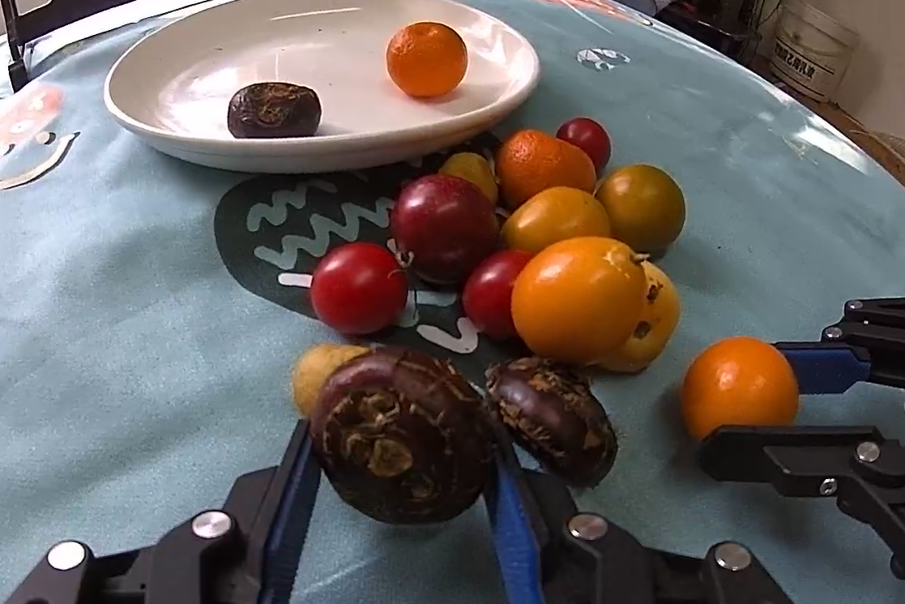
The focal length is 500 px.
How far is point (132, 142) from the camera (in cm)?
24.0
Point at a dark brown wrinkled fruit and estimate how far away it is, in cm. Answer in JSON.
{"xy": [399, 428], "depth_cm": 9.9}
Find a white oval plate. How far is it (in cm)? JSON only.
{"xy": [314, 36], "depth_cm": 33.1}
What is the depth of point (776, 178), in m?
0.249
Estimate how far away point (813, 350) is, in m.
0.122
